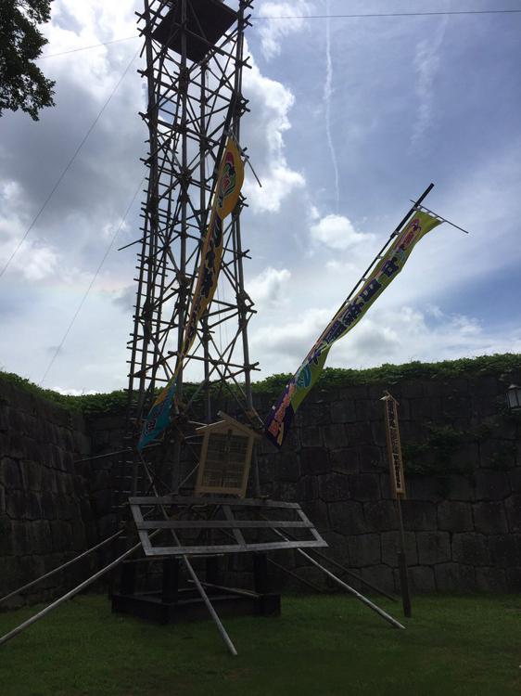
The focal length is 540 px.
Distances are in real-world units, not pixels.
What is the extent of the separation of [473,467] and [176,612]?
6.78 meters

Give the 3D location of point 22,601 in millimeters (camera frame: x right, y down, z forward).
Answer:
(-3948, 4210, 8984)

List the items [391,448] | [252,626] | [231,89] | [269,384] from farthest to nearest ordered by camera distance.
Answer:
[269,384], [231,89], [391,448], [252,626]

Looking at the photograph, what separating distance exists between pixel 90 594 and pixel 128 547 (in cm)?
261

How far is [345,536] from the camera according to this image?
11023mm

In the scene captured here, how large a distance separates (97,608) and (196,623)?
100 inches

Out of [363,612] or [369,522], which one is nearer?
[363,612]

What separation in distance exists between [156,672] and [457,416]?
27.6 ft

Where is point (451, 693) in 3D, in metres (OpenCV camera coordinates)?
(1.63, 2.96, 4.64)

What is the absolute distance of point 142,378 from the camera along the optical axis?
32.3 ft

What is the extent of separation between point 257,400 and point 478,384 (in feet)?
16.1

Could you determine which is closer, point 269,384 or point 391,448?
point 391,448

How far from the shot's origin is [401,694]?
15.2ft

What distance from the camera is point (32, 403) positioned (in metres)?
10.8

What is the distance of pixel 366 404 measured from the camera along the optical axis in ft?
39.2

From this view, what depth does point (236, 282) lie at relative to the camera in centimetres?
983

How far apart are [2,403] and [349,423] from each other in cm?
696

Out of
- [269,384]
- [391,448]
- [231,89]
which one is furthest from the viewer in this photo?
[269,384]

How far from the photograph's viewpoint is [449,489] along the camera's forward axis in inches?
433

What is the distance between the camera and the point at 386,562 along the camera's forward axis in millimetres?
10711

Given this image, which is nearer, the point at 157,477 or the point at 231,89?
the point at 157,477

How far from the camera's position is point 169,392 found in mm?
7809

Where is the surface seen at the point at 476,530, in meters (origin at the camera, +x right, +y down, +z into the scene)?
(4.26, 3.60, 10.69)
